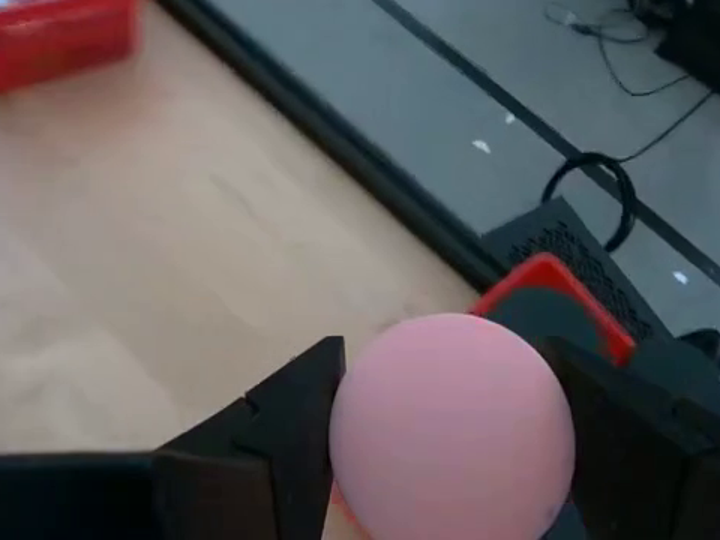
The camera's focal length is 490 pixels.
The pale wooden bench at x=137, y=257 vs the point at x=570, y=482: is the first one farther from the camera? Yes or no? yes
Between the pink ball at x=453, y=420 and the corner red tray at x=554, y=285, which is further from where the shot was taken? the corner red tray
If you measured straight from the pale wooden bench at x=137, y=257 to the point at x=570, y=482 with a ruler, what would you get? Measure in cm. approx. 24.7 cm
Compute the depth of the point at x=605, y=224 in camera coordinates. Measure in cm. approx. 144.5 cm
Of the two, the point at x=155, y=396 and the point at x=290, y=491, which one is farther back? the point at x=155, y=396
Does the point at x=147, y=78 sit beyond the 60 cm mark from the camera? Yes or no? no
